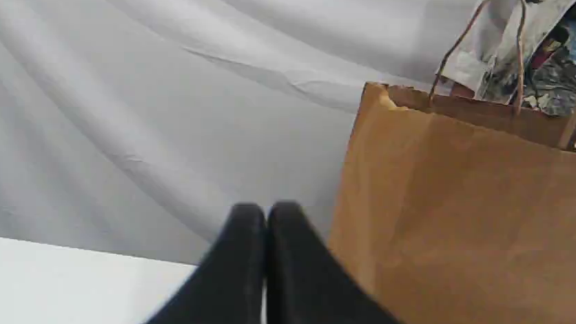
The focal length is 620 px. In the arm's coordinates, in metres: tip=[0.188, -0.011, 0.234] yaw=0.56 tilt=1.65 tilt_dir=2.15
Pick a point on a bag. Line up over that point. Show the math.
Bag: pixel (568, 283)
Going straight down, the gripper lands: below the image
Gap right in the image ≈ 0.170 m
Gap up in the image ≈ 0.164 m
Image right, in the arm's axes = (cos(yaw), sin(yaw)) = (cos(0.56), sin(0.56)) = (0.847, 0.531)
Image up, in the arm's axes = (-sin(yaw), cos(yaw)) = (-0.531, 0.847)
Move = gap right × image right + gap up × image up = 0.170 × (0.847, 0.531) + 0.164 × (-0.531, 0.847) = (0.057, 0.229) m
Goal = tip + move = (0.188, -0.011) + (0.057, 0.229) = (0.245, 0.218) m
Distance to move = √(0.057² + 0.229²) = 0.236 m
Lined up before the move (within 0.02 m)? 0.236 ≥ 0.02, so no
